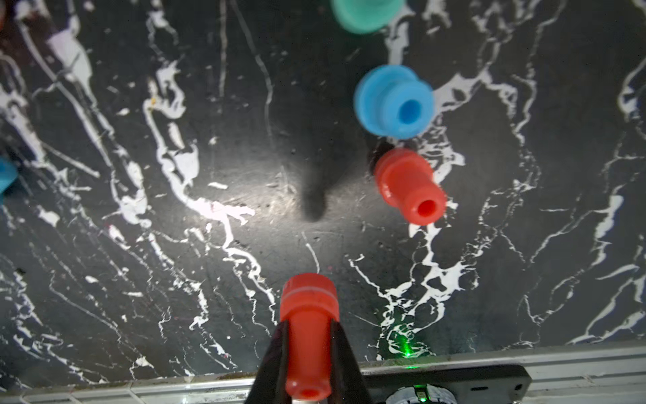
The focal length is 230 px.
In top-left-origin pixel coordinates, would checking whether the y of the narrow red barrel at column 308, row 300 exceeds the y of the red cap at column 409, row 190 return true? yes
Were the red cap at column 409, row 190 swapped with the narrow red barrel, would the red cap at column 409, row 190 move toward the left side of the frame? yes
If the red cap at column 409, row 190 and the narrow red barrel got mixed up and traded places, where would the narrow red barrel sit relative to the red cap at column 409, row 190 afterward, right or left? right
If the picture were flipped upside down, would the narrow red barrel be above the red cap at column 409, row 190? yes
